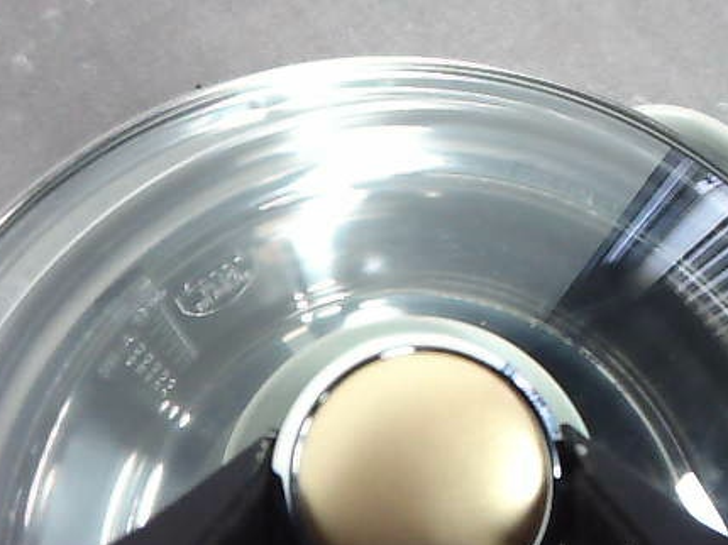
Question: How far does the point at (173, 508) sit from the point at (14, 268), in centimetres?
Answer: The distance is about 8.7 centimetres.

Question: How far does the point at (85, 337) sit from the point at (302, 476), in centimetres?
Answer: The distance is about 8.4 centimetres.

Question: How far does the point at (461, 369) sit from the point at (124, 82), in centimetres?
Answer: The distance is about 33.4 centimetres.

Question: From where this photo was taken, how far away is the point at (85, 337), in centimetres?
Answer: Approximately 17.4 centimetres.

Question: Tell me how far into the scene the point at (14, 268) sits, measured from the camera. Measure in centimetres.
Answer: Roughly 16.6 centimetres.

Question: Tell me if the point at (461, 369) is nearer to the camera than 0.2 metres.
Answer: yes

